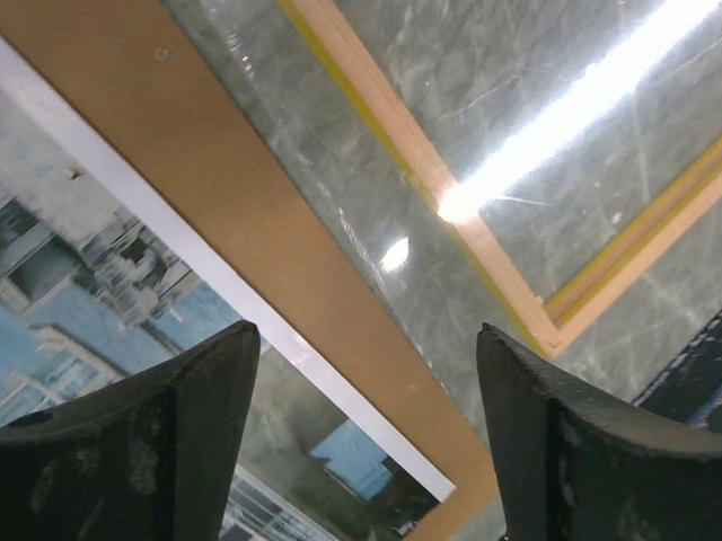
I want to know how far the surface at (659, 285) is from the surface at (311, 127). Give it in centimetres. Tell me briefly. approx 26.7 cm
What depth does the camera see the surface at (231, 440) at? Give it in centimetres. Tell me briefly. Close to 12.7 cm.
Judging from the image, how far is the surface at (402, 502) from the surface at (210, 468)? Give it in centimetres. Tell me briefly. Around 22.9 cm, point to point.
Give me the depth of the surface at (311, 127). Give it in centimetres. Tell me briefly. 24.0 cm from the camera.
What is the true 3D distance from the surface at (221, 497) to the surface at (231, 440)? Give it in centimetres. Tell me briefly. Around 1.4 cm.
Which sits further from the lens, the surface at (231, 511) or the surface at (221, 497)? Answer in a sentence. The surface at (231, 511) is farther.
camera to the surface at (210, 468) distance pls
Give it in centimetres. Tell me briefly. Roughly 11.2 cm.
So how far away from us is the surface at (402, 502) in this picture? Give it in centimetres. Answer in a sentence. It's about 30.8 cm away.
